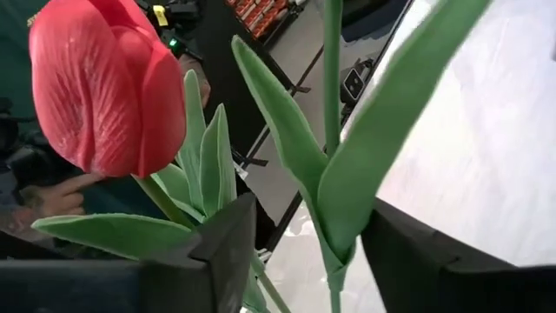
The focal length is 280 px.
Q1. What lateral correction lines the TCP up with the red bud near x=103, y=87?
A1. Best guess: 4.8cm left.

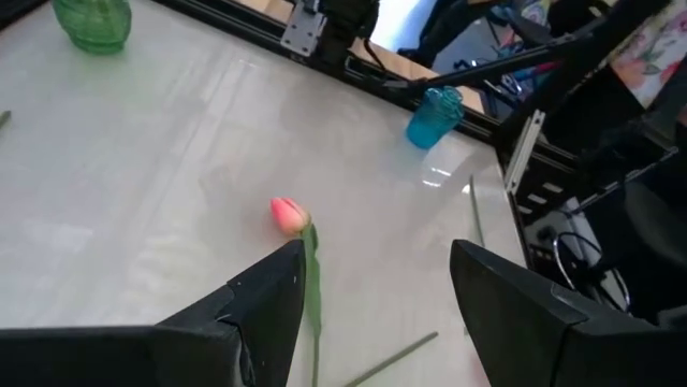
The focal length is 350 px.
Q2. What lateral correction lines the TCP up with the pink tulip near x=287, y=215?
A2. Best guess: 7.4cm left.

